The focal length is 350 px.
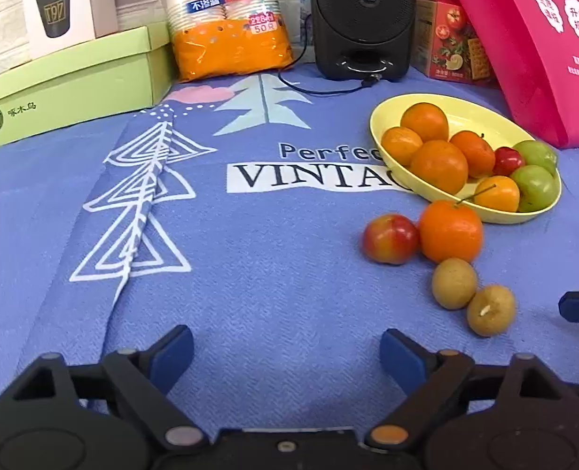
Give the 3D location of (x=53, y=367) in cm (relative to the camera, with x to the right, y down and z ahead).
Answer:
(-6.4, 3.5, 7.4)

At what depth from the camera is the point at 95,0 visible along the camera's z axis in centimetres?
30.2

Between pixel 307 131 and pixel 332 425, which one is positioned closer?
pixel 332 425

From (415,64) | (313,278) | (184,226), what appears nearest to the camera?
(313,278)

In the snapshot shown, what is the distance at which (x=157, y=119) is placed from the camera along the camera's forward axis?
32.4 centimetres

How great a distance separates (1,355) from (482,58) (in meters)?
0.58

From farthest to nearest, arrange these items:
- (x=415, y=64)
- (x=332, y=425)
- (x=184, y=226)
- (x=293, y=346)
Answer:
(x=415, y=64) → (x=184, y=226) → (x=293, y=346) → (x=332, y=425)

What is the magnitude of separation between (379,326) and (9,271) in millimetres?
237

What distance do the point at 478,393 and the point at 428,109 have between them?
0.24 metres

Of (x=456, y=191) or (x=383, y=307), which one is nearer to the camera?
(x=383, y=307)

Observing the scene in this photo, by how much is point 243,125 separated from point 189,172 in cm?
8.4

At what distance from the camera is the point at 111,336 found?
0.15m

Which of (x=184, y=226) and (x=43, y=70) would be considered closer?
(x=184, y=226)

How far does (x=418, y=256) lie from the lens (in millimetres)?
199

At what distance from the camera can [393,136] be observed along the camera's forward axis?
0.832 feet

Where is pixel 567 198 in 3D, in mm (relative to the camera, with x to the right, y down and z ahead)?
(256, -37, 248)

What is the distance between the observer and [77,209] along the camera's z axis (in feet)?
0.74

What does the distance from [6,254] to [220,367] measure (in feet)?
0.61

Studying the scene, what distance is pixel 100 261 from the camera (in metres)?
0.19

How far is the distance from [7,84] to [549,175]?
55.3 cm

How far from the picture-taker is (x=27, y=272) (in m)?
0.18

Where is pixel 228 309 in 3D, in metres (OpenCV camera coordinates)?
(-0.030, 0.037, 0.170)

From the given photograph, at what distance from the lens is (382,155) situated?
256 mm
